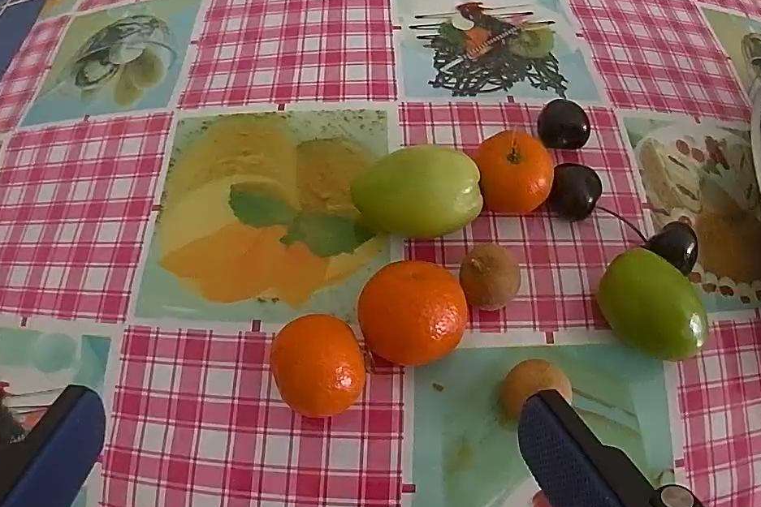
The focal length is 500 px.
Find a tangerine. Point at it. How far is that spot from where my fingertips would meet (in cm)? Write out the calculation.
Where the fingertips would meet: at (307, 373), depth ≈ 13.1 cm
Tangerine: at (413, 303), depth ≈ 16.5 cm
Forward = object depth − fingertip depth = 16.5 − 13.1 = 3.4 cm
Right of the fingertips ≈ 3.6 cm
Down from the fingertips ≈ -1.4 cm
Distance = √(forward² + right² + down²) = √(3.4² + 3.6² + (-1.4)²) = 5.1 cm
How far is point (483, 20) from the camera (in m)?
0.27
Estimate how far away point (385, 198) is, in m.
0.19
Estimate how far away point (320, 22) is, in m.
0.28
